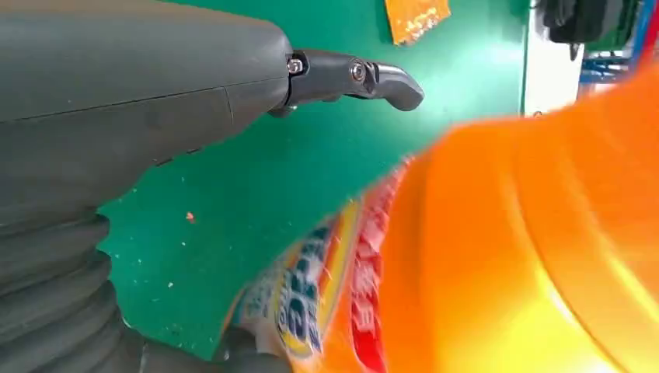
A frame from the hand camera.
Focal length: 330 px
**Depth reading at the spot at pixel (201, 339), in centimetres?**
25.4 cm

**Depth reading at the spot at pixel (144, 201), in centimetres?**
20.7 cm

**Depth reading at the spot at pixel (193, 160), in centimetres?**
22.8 cm

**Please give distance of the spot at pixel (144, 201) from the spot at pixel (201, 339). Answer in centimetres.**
11.9 cm

